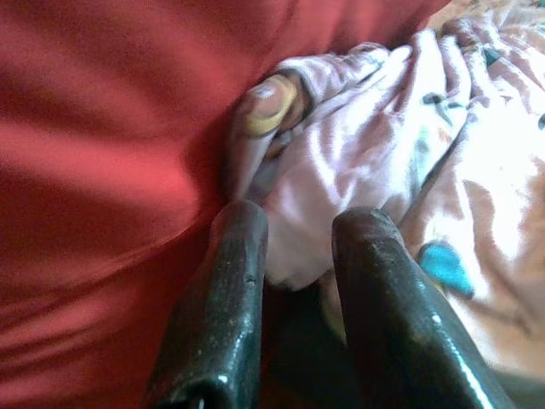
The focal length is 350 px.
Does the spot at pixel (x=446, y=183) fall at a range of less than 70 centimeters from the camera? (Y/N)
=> Y.
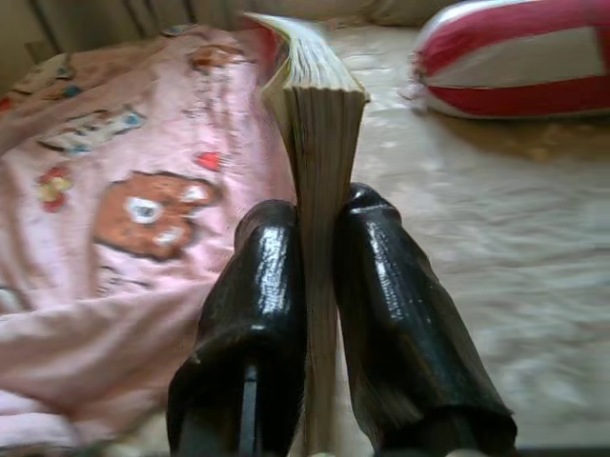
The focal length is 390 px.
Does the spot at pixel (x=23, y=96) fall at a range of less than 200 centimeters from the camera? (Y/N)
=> Y.
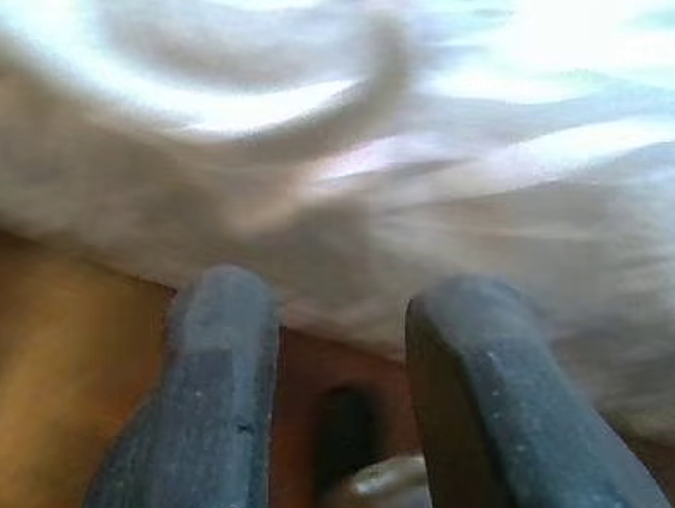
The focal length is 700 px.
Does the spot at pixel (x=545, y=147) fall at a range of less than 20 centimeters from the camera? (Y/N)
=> N.
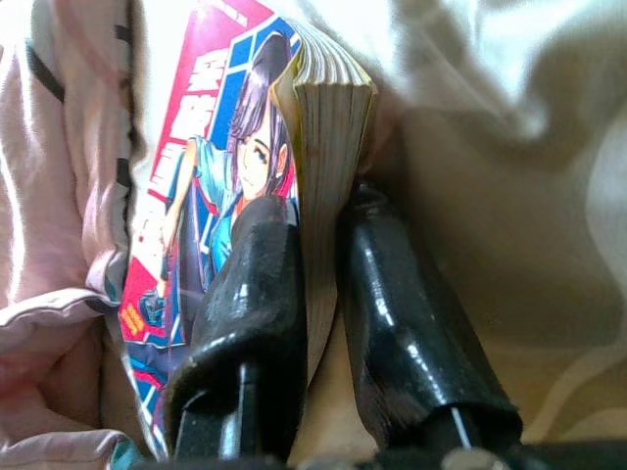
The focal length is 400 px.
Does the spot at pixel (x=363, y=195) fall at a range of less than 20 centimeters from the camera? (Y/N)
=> Y.
